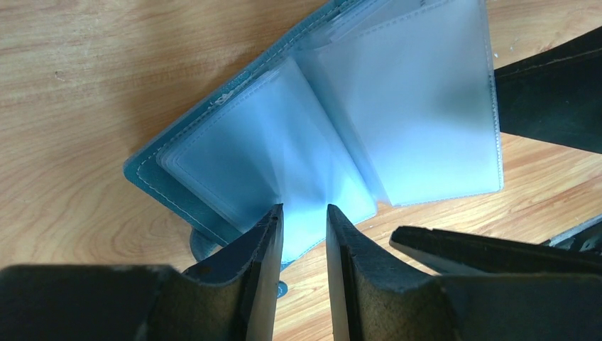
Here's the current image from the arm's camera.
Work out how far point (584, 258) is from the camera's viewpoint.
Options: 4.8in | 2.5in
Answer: 2.5in
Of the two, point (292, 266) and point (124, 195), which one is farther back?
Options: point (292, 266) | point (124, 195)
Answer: point (292, 266)
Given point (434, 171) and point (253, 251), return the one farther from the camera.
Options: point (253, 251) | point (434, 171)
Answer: point (434, 171)
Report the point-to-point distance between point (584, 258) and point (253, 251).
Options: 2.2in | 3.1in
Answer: 3.1in
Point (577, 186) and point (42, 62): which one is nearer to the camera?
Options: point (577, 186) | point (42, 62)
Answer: point (42, 62)
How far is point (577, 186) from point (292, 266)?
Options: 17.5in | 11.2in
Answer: 11.2in
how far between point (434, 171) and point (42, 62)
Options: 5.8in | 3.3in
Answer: 5.8in
